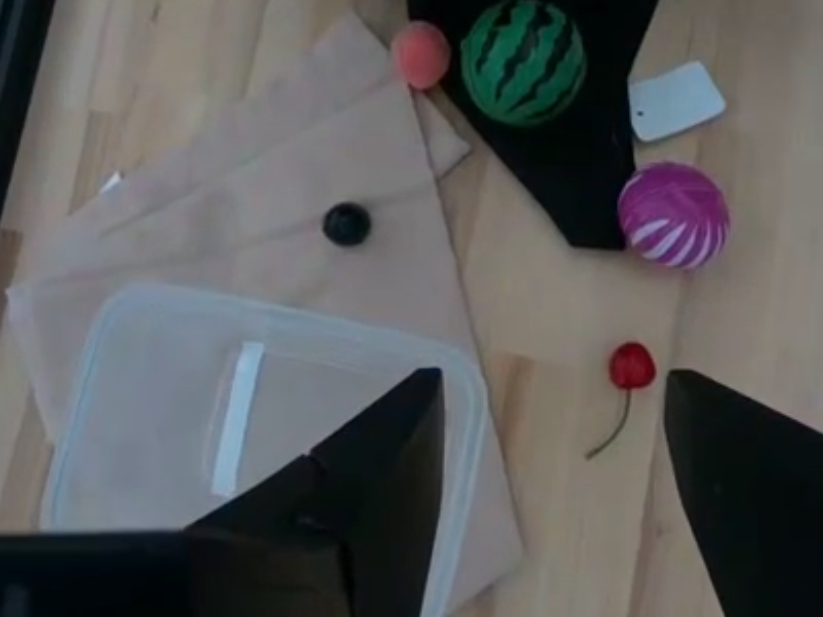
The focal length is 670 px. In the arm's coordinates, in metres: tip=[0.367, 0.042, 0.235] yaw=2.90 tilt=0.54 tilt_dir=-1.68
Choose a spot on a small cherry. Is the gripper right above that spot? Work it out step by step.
Small cherry: at (632, 369)
Spot straight below the gripper: (558, 416)
Error right in the picture ≈ 0.037 m
Error up in the picture ≈ 0.024 m
Picture right, in the arm's axes = (cos(yaw), sin(yaw)) = (cos(2.90), sin(2.90)) = (-0.971, 0.239)
Picture up, in the arm's axes = (-sin(yaw), cos(yaw)) = (-0.239, -0.971)
Move = error right × picture right + error up × picture up = 0.037 × (-0.971, 0.239) + 0.024 × (-0.239, -0.971) = (-0.042, -0.014) m
Target = tip + move = (0.367, 0.042) + (-0.042, -0.014) = (0.325, 0.028) m
Distance to move = √((-0.042)² + (-0.014)²) = 0.044 m
Lined up (within 0.02 m)? 0.044 ≥ 0.02, so no
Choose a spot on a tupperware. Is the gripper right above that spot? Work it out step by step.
Tupperware: at (256, 432)
Spot straight below the gripper: (558, 416)
Error right in the picture ≈ -0.161 m
Error up in the picture ≈ -0.009 m
Picture right, in the arm's axes = (cos(yaw), sin(yaw)) = (cos(2.90), sin(2.90)) = (-0.971, 0.239)
Picture up, in the arm's axes = (-sin(yaw), cos(yaw)) = (-0.239, -0.971)
Move = error right × picture right + error up × picture up = -0.161 × (-0.971, 0.239) + (-0.009) × (-0.239, -0.971) = (0.158, -0.030) m
Target = tip + move = (0.367, 0.042) + (0.158, -0.030) = (0.525, 0.012) m
Distance to move = √(0.158² + (-0.030)²) = 0.161 m
Lined up (within 0.02 m)? 0.161 ≥ 0.02, so no
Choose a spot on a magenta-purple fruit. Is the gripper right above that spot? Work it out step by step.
Magenta-purple fruit: at (673, 216)
Spot straight below the gripper: (558, 416)
Error right in the picture ≈ 0.055 m
Error up in the picture ≈ 0.091 m
Picture right, in the arm's axes = (cos(yaw), sin(yaw)) = (cos(2.90), sin(2.90)) = (-0.971, 0.239)
Picture up, in the arm's axes = (-sin(yaw), cos(yaw)) = (-0.239, -0.971)
Move = error right × picture right + error up × picture up = 0.055 × (-0.971, 0.239) + 0.091 × (-0.239, -0.971) = (-0.075, -0.075) m
Target = tip + move = (0.367, 0.042) + (-0.075, -0.075) = (0.292, -0.033) m
Distance to move = √((-0.075)² + (-0.075)²) = 0.106 m
Lined up (within 0.02 m)? 0.106 ≥ 0.02, so no
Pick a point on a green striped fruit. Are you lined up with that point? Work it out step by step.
Green striped fruit: at (523, 60)
Spot straight below the gripper: (558, 416)
Error right in the picture ≈ -0.014 m
Error up in the picture ≈ 0.164 m
Picture right, in the arm's axes = (cos(yaw), sin(yaw)) = (cos(2.90), sin(2.90)) = (-0.971, 0.239)
Picture up, in the arm's axes = (-sin(yaw), cos(yaw)) = (-0.239, -0.971)
Move = error right × picture right + error up × picture up = -0.014 × (-0.971, 0.239) + 0.164 × (-0.239, -0.971) = (-0.026, -0.163) m
Target = tip + move = (0.367, 0.042) + (-0.026, -0.163) = (0.341, -0.121) m
Distance to move = √((-0.026)² + (-0.163)²) = 0.165 m
Lined up (within 0.02 m)? 0.165 ≥ 0.02, so no
